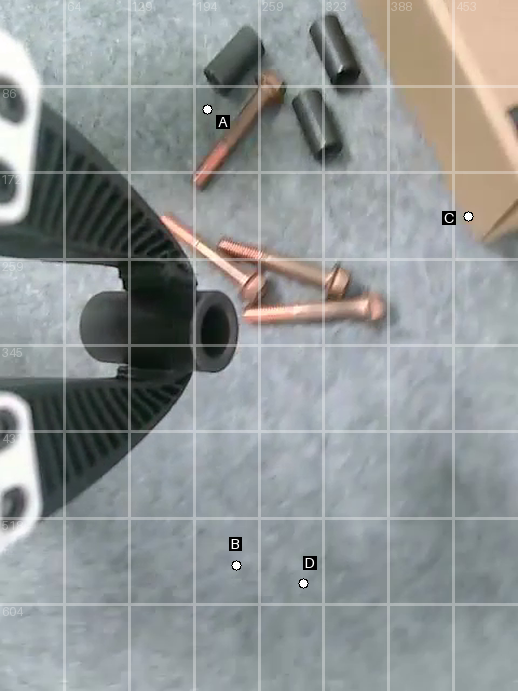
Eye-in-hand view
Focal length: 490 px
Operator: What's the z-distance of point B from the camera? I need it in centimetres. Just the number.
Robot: 25.9
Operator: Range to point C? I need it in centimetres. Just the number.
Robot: 25.4
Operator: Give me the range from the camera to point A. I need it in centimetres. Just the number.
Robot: 28.5
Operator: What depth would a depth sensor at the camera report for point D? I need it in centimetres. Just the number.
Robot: 25.3
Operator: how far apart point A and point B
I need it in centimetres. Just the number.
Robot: 25.7
